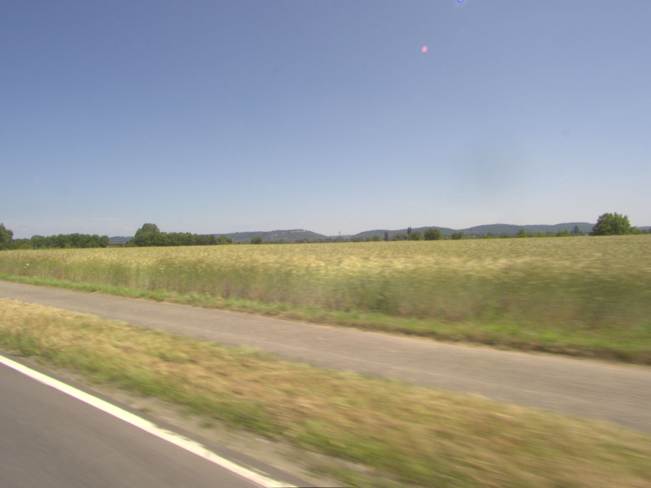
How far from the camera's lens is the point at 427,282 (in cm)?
996

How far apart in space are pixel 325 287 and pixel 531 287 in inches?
201

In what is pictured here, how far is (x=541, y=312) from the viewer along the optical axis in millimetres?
8002

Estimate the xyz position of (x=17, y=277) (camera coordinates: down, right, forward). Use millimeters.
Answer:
(1727, -16426, 20732)

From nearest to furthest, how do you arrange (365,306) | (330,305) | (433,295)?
(433,295)
(365,306)
(330,305)

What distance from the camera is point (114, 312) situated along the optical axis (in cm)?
985

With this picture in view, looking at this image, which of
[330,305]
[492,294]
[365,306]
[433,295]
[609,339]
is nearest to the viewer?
[609,339]

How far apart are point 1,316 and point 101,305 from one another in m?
2.73

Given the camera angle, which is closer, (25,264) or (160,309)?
(160,309)

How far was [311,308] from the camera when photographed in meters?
9.73

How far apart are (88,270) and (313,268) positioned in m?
13.1

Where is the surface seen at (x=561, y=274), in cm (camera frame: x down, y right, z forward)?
(59, 468, 810)

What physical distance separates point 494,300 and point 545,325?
1.29 meters

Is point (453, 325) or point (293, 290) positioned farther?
point (293, 290)

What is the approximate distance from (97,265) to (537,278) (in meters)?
18.8

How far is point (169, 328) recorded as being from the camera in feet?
25.6

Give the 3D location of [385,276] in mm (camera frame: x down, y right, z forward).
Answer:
(789, 1530, 10195)

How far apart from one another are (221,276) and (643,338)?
452 inches

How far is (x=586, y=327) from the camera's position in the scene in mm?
7236

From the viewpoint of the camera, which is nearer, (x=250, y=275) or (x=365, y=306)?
(x=365, y=306)

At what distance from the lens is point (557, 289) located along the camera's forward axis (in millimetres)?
8154

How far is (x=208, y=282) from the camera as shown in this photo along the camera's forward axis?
540 inches

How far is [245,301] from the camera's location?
10.6 meters
